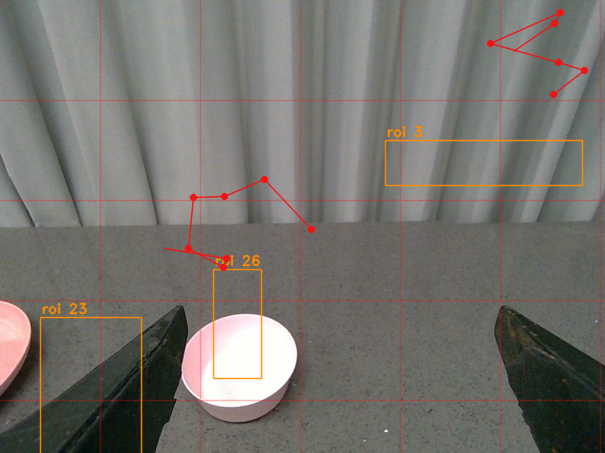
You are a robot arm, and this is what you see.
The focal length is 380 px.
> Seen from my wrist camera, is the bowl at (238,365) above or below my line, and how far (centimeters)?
down by 28.6
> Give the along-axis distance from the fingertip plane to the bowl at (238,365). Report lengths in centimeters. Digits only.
22.4
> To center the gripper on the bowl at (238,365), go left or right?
left
